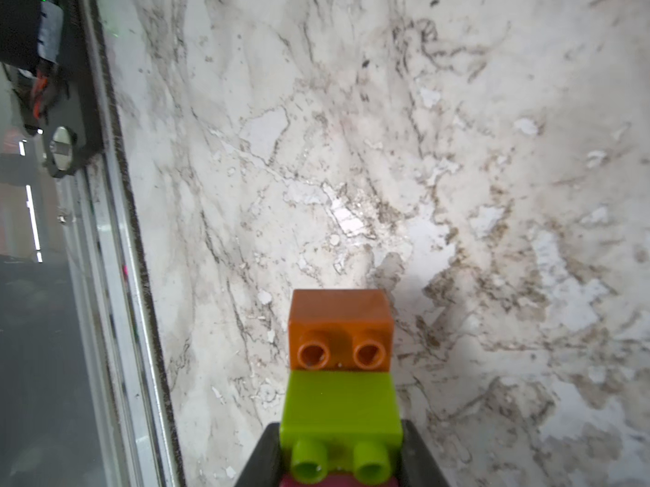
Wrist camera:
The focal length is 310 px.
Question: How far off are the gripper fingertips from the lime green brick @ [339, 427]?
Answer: Distance is 2.0 cm.

